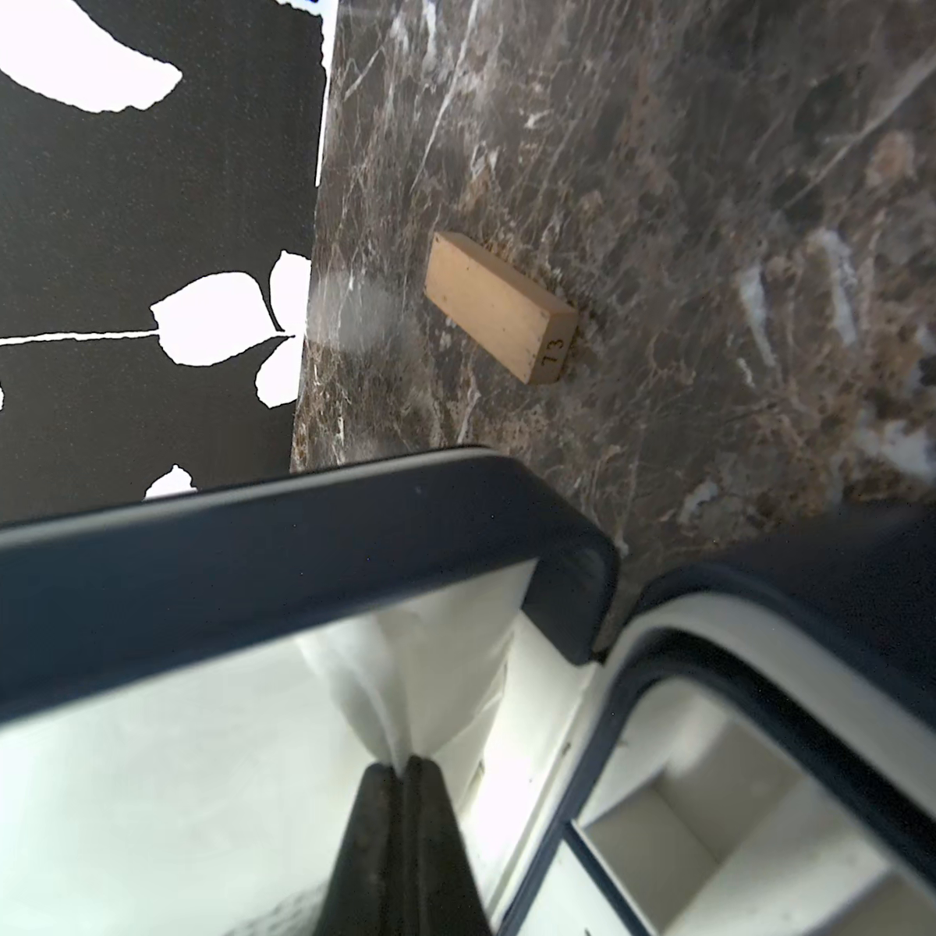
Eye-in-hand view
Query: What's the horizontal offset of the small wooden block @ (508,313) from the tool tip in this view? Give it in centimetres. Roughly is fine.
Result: Best guess: 4 centimetres to the right.
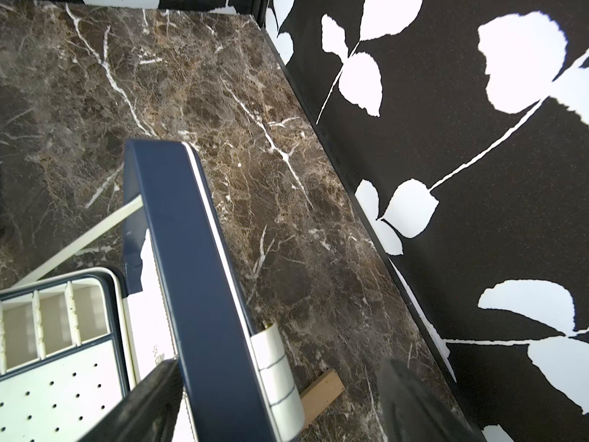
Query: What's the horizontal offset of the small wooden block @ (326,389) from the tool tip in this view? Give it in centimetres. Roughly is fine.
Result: Best guess: 6 centimetres to the right.
